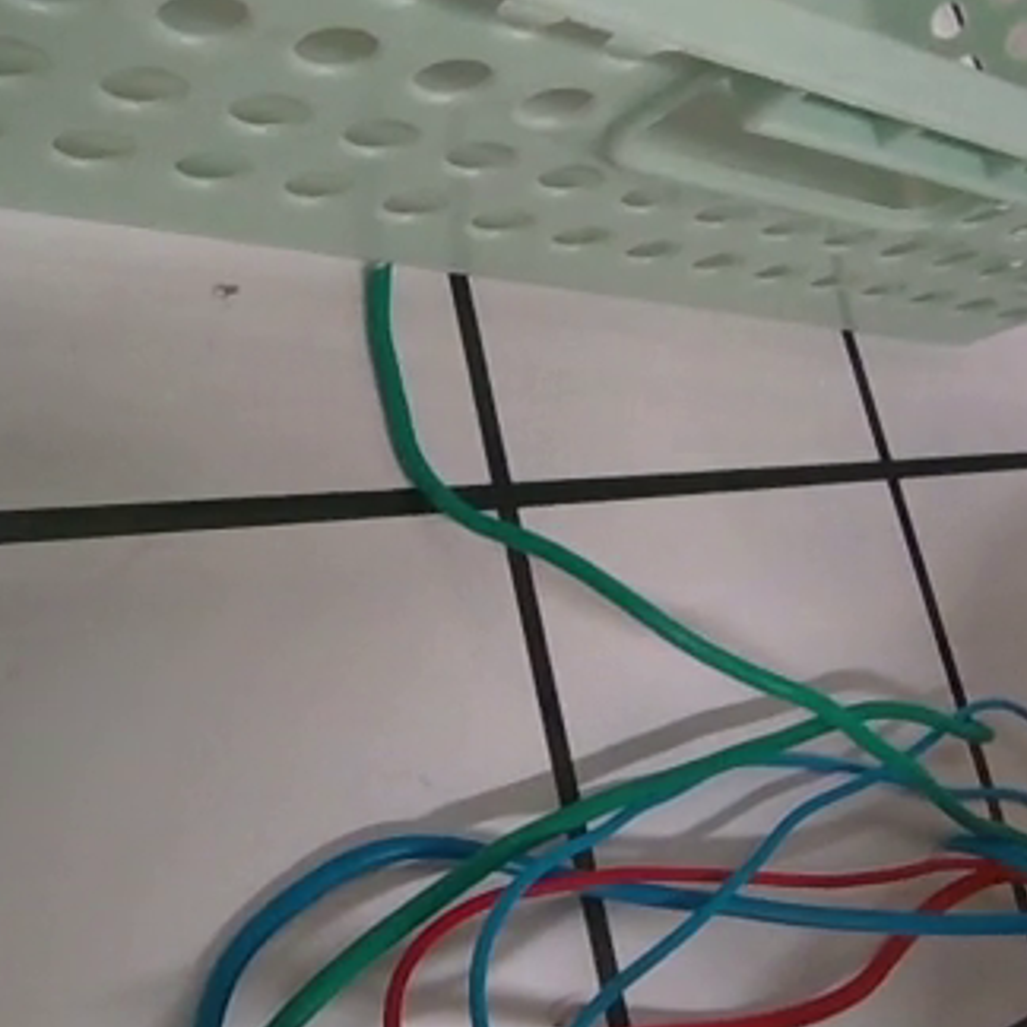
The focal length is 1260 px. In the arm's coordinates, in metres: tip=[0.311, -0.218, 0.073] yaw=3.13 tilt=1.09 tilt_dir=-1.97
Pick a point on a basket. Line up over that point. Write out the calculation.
Basket: at (410, 106)
Where the gripper would land: (134, 863)
Gap right in the image ≈ 0.001 m
Gap up in the image ≈ 0.074 m
Image right, in the arm's axes = (cos(yaw), sin(yaw)) = (cos(3.13), sin(3.13)) = (-1.000, 0.012)
Image up, in the arm's axes = (-sin(yaw), cos(yaw)) = (-0.012, -1.000)
Move = gap right × image right + gap up × image up = 0.001 × (-1.000, 0.012) + 0.074 × (-0.012, -1.000) = (-0.002, -0.074) m
Goal = tip + move = (0.311, -0.218) + (-0.002, -0.074) = (0.309, -0.292) m
Length of the move = √((-0.002)² + (-0.074)²) = 0.074 m
Lined up before moving (within 0.02 m)? 0.074 ≥ 0.02, so no
